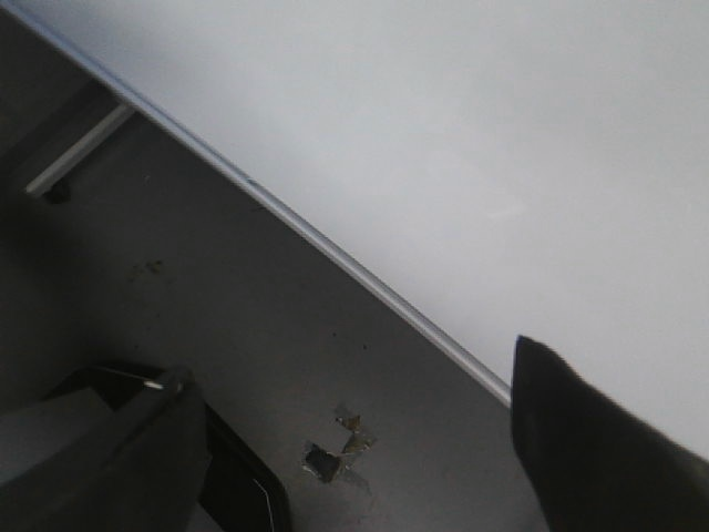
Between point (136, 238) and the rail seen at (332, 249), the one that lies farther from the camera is point (136, 238).
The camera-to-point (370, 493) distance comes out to one hundred two centimetres.
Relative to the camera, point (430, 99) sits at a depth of thirty-six centimetres.
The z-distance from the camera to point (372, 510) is one hundred two centimetres.
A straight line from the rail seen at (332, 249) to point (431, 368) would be sixty-nine centimetres long.
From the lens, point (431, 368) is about one hundred ten centimetres away.
